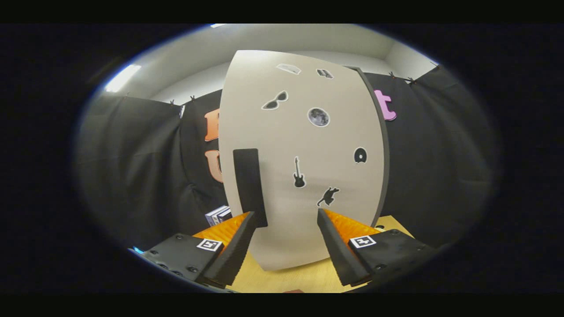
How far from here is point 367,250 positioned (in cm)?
6.0

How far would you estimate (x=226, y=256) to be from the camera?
0.212ft

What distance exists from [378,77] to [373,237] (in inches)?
38.65

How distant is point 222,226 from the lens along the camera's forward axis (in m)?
0.107

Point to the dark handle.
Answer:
[250, 187]

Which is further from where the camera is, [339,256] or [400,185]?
[400,185]

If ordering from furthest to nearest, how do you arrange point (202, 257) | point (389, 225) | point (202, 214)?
point (202, 214) > point (389, 225) > point (202, 257)

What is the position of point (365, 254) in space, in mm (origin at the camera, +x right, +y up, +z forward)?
(46, -59, 57)

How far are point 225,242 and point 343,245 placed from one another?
0.082 metres

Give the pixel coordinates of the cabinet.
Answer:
(304, 167)

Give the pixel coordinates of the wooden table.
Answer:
(286, 279)

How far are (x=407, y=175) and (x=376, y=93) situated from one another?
584mm

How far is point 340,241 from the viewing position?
0.083 m

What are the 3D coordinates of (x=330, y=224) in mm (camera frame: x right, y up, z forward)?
(40, -61, 113)

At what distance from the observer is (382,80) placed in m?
0.581

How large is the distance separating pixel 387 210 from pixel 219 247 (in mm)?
960

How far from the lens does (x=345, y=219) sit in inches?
4.64

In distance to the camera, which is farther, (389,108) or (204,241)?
(389,108)

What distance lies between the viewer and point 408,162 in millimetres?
623

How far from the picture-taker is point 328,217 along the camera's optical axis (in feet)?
0.416
